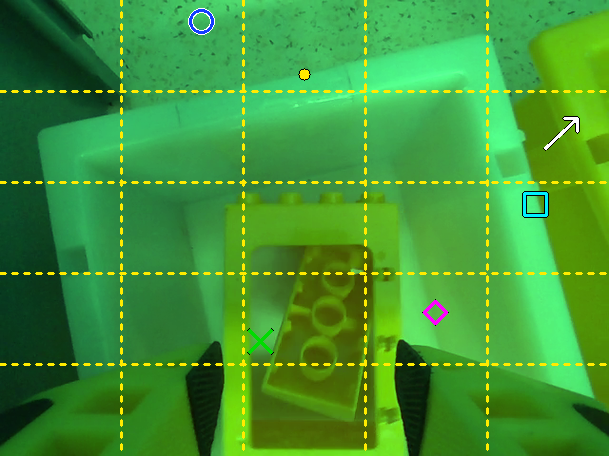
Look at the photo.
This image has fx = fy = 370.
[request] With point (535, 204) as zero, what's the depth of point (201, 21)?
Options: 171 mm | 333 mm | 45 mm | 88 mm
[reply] 88 mm
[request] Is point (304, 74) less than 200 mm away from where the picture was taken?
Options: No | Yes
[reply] Yes
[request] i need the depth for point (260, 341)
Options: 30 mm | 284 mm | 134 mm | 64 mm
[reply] 134 mm
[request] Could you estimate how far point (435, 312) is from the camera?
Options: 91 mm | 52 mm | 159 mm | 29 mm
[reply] 159 mm
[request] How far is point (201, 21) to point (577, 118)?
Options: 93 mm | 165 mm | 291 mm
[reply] 165 mm
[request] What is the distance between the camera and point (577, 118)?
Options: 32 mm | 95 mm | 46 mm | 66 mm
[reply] 95 mm
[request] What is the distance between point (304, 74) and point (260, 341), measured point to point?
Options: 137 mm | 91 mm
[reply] 91 mm
